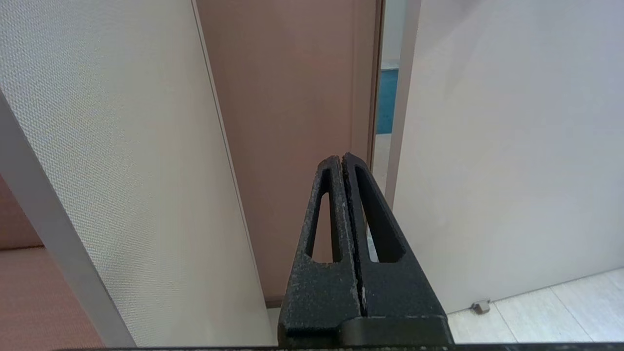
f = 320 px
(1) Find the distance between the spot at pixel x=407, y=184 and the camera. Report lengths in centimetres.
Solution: 65.6 centimetres.
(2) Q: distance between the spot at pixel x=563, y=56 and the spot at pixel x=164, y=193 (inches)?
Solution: 26.5 inches.
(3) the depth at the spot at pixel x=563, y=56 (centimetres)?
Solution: 55.2 centimetres.
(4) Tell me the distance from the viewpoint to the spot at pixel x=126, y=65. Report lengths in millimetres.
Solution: 244 millimetres.
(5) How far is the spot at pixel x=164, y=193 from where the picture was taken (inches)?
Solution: 11.5 inches.
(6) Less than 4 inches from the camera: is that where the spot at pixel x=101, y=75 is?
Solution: No.
